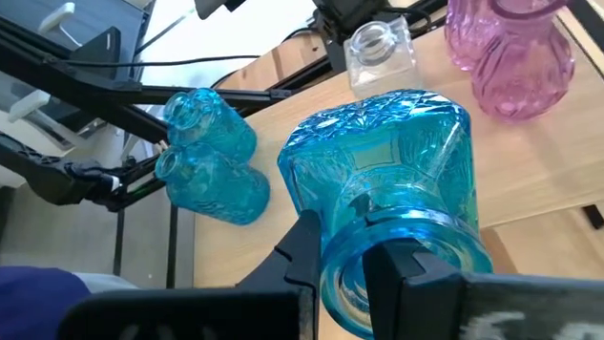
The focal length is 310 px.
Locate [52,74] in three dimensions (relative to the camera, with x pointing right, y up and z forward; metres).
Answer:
(-0.306, 0.117, 0.382)

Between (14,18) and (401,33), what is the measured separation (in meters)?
2.712

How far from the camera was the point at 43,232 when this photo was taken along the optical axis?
259.3 centimetres

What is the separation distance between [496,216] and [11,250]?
12.236 feet

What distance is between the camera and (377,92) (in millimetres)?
248

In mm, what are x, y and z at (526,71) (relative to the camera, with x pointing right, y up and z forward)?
(144, 63, 193)

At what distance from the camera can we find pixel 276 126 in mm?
363

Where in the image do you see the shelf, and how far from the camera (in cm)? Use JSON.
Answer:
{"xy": [531, 160], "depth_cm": 22.4}

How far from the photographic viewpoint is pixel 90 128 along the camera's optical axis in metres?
1.776

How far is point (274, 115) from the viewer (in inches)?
14.61

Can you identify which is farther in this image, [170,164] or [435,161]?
[170,164]

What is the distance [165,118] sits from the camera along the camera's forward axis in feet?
1.008

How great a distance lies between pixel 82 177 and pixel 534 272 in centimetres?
75.0

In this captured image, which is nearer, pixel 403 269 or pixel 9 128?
pixel 403 269

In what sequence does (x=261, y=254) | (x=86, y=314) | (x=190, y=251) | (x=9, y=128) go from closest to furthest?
(x=86, y=314) < (x=261, y=254) < (x=190, y=251) < (x=9, y=128)

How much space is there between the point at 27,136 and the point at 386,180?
2.087 metres

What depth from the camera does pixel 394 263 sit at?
0.067 metres

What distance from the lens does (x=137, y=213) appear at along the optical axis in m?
2.054
